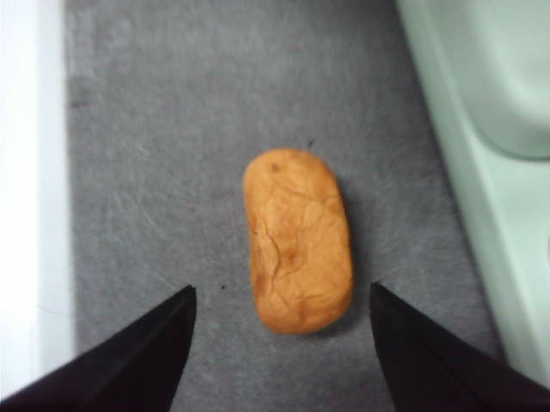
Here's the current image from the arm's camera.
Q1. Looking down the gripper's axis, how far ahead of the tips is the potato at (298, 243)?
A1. around 5.2 centimetres

